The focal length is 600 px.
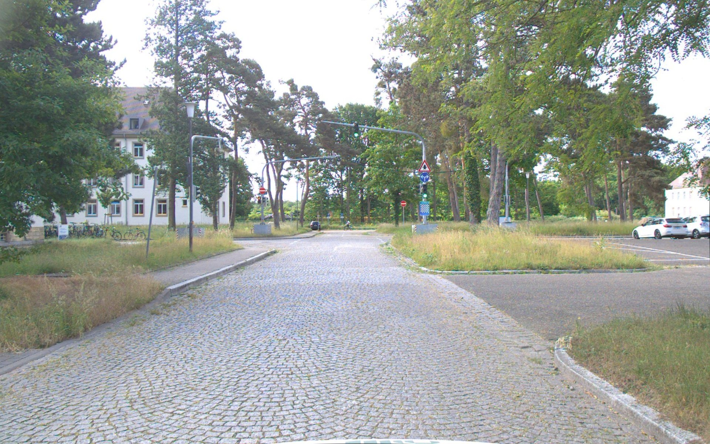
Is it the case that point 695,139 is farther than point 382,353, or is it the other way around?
point 695,139

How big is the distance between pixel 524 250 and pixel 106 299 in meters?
13.1

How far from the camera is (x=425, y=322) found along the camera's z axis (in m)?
9.05

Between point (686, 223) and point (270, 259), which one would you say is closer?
point (270, 259)

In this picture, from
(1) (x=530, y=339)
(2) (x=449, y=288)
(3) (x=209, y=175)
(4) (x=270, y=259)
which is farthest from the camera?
(3) (x=209, y=175)

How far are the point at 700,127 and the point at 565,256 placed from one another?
435 inches

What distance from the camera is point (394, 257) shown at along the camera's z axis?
25.7 metres

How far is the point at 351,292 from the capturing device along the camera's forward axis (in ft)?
40.7

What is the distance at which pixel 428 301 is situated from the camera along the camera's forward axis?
11.3m

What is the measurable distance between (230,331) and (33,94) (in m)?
6.44

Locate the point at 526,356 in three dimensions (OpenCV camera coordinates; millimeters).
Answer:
(1920, 1525, 6900)

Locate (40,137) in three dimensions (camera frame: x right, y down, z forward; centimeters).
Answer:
(-578, -139, 1078)

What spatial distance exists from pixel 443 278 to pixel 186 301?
721cm

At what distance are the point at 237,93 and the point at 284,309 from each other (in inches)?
1822

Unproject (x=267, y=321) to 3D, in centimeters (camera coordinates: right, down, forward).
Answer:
(-141, 149, 906)

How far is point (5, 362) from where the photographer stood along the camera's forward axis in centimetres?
700

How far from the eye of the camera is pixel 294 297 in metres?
11.5

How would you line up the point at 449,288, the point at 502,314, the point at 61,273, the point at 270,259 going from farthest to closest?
the point at 270,259 → the point at 61,273 → the point at 449,288 → the point at 502,314

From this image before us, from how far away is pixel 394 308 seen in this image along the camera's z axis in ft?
33.8

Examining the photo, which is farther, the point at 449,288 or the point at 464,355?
the point at 449,288

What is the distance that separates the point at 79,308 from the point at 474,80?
749cm

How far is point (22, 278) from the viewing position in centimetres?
1223

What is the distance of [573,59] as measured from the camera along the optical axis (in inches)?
255
